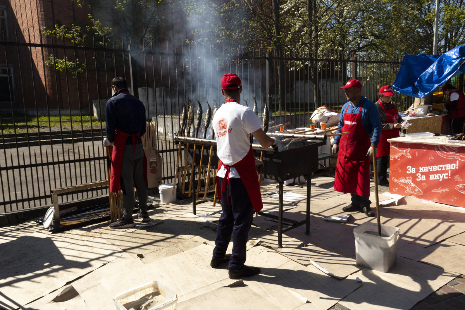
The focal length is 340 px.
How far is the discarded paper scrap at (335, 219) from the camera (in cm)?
502.7
